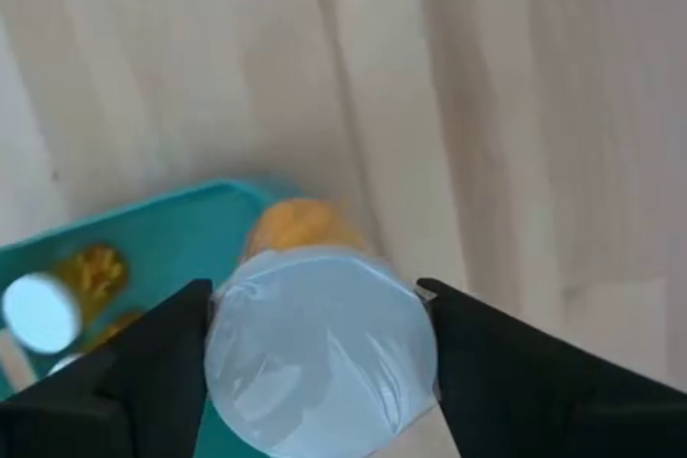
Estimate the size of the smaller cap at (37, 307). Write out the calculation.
True size ≈ 4.4 cm
Edge pixels: (22, 276), (59, 350)
Size in the image = sqrt((59 - 22)^2 + (350 - 276)^2) = 83 px
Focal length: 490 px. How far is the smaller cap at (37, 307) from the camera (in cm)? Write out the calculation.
Depth = focal length * true size / size in the image = 490 * 4.4 / 83 = 26.0 cm
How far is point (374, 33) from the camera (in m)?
0.244
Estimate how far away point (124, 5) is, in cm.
26.9
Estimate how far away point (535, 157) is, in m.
0.243
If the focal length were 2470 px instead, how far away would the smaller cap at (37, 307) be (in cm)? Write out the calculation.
Depth = focal length * true size / size in the image = 2470 * 4.4 / 83 = 130.9 cm
